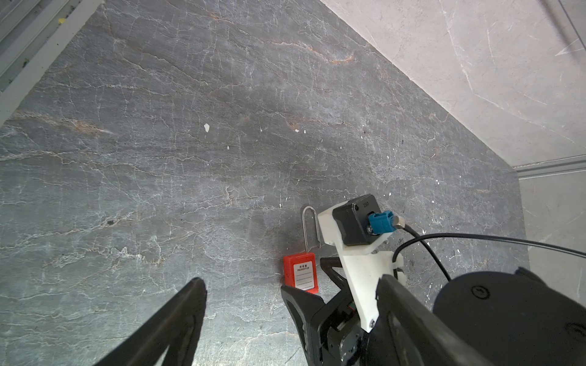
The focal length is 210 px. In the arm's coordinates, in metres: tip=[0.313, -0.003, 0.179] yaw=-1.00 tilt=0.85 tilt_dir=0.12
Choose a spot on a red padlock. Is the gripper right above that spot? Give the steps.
Red padlock: at (298, 263)
Where the gripper would land: (226, 258)
Gap right in the image: about 0.084 m
Gap up in the image: about -0.009 m
Image right, in the arm's axes = (cos(yaw), sin(yaw)) = (cos(-1.00), sin(-1.00)) = (0.540, -0.841)
Image up, in the arm's axes = (-sin(yaw), cos(yaw)) = (0.841, 0.540)
Move = gap right * image right + gap up * image up = 0.084 * (0.540, -0.841) + (-0.009) * (0.841, 0.540) = (0.038, -0.076) m
Target = tip + move = (0.313, -0.003) + (0.038, -0.076) = (0.351, -0.079) m
Distance to move = sqrt(0.038^2 + (-0.076)^2) = 0.085 m
Lined up (within 0.02 m)? 0.085 >= 0.02, so no
